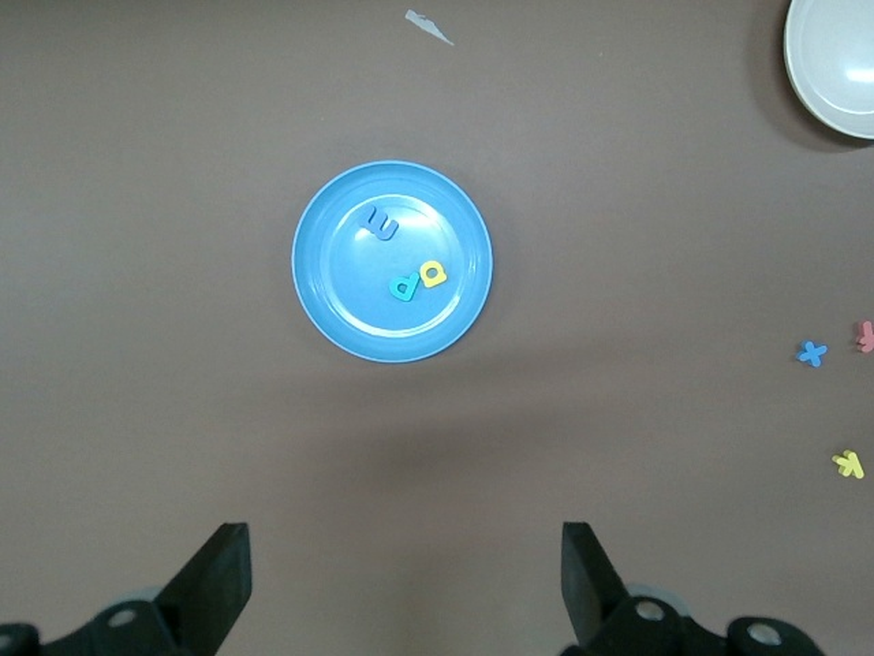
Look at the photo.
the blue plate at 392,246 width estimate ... 19.9 cm
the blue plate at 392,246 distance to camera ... 53.9 cm
